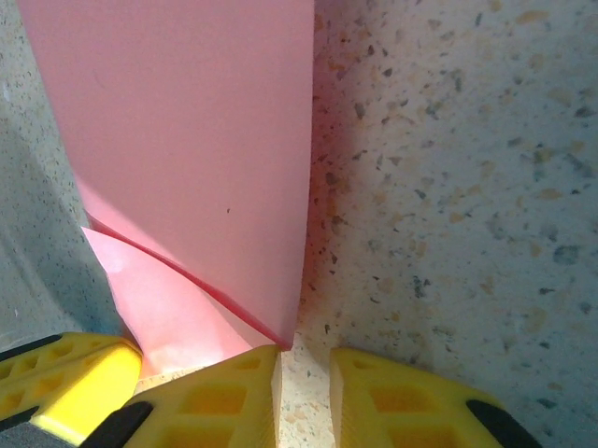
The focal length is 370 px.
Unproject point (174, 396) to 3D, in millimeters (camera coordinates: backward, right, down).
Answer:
(-67, -23, 31)

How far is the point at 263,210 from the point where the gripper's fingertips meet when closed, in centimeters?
4.1

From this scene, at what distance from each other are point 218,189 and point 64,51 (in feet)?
0.306

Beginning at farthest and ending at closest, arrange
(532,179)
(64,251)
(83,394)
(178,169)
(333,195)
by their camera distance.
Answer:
1. (64,251)
2. (83,394)
3. (178,169)
4. (333,195)
5. (532,179)

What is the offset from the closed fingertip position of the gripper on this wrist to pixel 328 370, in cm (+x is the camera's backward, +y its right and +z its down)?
(-0.2, 0.6, 0.2)

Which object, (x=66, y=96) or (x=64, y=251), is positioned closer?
(x=66, y=96)

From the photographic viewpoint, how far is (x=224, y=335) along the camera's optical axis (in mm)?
119

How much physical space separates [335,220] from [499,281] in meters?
0.035

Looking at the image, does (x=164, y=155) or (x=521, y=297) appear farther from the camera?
(x=164, y=155)

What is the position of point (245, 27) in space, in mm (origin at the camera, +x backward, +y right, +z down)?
(-85, -13, -47)

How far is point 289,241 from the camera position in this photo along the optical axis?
0.093 meters

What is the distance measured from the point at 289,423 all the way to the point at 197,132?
0.090 m

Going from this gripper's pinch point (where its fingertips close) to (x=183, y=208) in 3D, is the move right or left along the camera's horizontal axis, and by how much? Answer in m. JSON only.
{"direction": "left", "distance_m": 0.038}

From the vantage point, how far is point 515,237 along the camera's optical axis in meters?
0.062

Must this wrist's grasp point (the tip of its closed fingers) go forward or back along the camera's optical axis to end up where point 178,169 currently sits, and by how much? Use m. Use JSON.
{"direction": "forward", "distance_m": 0.018}

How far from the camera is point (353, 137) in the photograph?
3.02 inches

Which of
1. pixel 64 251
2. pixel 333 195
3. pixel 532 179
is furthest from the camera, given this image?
pixel 64 251

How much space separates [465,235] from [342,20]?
0.160ft

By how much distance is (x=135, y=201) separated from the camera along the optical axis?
5.10 inches

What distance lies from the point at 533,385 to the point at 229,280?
0.079m

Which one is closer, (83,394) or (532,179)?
(532,179)

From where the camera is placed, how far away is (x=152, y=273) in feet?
0.438

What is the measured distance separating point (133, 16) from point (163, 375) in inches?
5.23

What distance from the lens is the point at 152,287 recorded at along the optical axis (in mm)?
136

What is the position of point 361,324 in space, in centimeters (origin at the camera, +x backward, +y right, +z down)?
(-8.5, 1.4, 2.3)

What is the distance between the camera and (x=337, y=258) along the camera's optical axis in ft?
0.281

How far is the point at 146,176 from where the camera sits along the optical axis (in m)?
0.122
